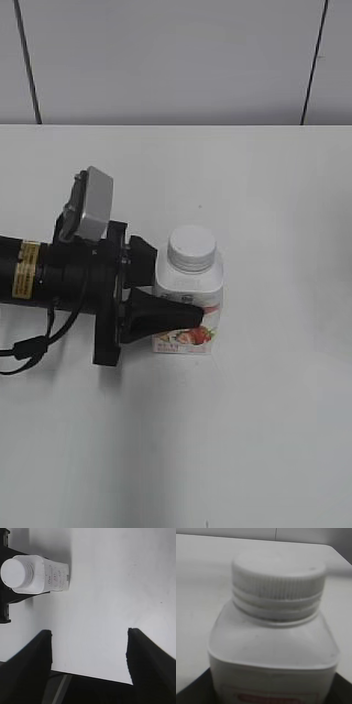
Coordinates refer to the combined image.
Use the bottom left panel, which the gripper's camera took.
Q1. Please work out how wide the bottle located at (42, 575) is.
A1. 2.3 inches.

